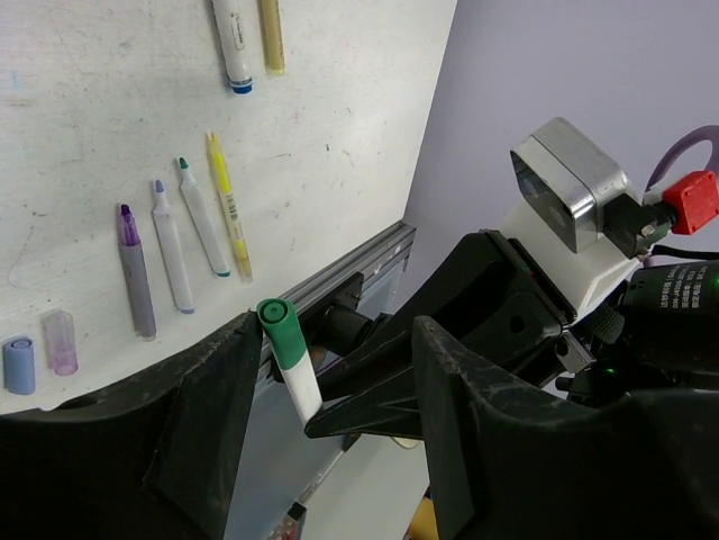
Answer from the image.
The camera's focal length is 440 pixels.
Pixel 458,21 is at a depth of 62 centimeters.
Subtracting the depth of pixel 184,236 from that of pixel 338,300 gives 29 centimeters.
Measured from the camera, the closer of pixel 589,23 and pixel 89,65 is pixel 89,65.
The depth at pixel 513,356 is 18 centimeters.
From the viewpoint of this photo, pixel 282,63 is 32 centimeters away.
